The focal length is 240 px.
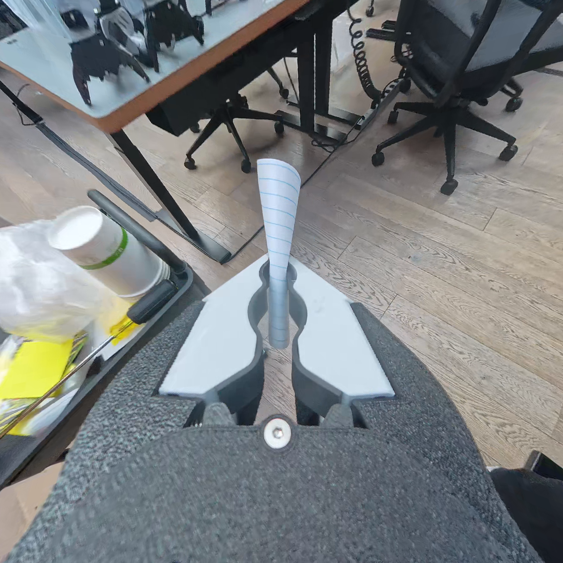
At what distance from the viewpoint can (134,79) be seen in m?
0.513

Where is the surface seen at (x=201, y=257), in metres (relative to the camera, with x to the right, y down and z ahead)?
(-0.416, -0.122, 1.225)

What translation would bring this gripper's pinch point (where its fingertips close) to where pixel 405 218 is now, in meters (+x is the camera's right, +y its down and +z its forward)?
(0.610, -0.297, 1.011)

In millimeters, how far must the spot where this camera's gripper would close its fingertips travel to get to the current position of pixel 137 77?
645

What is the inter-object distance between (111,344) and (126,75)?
58.7cm

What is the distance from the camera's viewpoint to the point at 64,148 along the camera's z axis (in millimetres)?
1852

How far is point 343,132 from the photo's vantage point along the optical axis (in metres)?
1.447

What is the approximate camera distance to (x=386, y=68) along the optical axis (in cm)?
175.7

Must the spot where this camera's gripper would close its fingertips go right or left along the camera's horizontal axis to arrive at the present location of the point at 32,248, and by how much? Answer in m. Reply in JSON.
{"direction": "left", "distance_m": 0.348}

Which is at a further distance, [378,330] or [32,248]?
[32,248]

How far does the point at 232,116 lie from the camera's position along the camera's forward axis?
142.8 centimetres

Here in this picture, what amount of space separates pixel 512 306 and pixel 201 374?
1265mm

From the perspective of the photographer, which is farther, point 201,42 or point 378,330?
point 201,42

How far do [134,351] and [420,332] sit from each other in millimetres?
965

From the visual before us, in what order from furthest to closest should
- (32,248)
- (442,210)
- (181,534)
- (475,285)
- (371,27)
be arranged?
(371,27) → (442,210) → (475,285) → (32,248) → (181,534)

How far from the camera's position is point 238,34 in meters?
0.567

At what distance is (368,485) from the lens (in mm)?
44

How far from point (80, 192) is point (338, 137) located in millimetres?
1732

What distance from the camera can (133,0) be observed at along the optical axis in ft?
1.859

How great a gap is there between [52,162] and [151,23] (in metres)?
2.037

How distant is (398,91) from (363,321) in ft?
7.075

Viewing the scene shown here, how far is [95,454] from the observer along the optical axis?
0.052 metres

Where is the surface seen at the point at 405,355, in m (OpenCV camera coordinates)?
(0.039, 0.023, 0.075)

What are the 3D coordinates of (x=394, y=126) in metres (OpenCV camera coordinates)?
(0.697, -0.958, 1.459)

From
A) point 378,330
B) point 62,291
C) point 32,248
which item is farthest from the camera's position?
point 32,248

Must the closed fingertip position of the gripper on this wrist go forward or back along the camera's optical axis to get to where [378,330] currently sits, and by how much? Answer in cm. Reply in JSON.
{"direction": "back", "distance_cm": 6.9}

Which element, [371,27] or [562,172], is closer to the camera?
[562,172]
